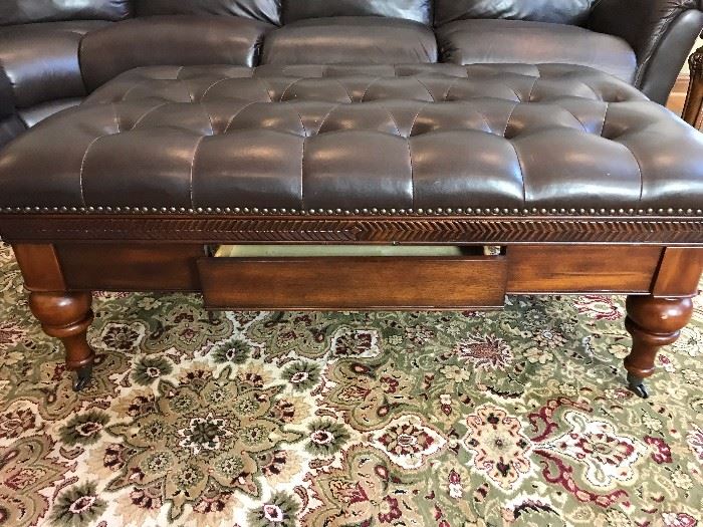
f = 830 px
length (the sofa seat cushion located at x=533, y=44): 0.52 m
object width the wooden furniture leg located at x=58, y=306: 0.11 m
the turned wooden leg located at x=652, y=333 to the wooden table frame located at x=365, y=281 straight line: 0.54 m
width of the turned wooden leg located at x=652, y=333: 0.10 m
bigger in real life the pull-out drawer or the wooden table frame: the wooden table frame
more remote of the pull-out drawer and the sofa seat cushion located at x=533, y=44: the sofa seat cushion
